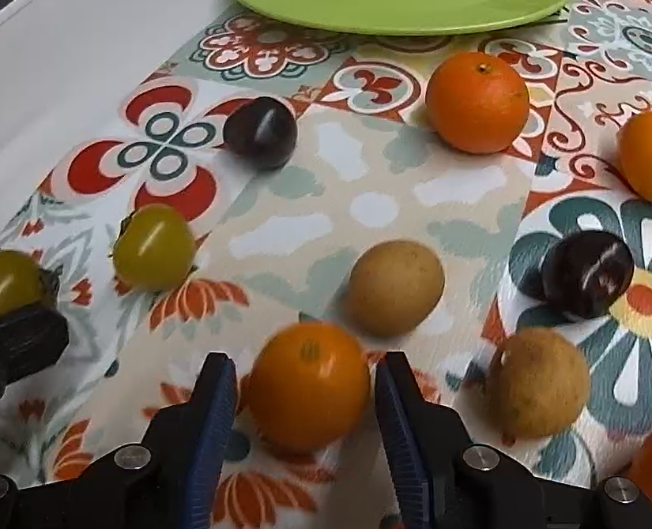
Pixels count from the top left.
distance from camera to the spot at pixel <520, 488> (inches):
3
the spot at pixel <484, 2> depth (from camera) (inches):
9
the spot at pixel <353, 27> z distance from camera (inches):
8
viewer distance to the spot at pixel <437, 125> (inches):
7
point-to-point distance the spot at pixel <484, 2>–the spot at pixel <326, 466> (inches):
10
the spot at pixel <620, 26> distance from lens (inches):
9
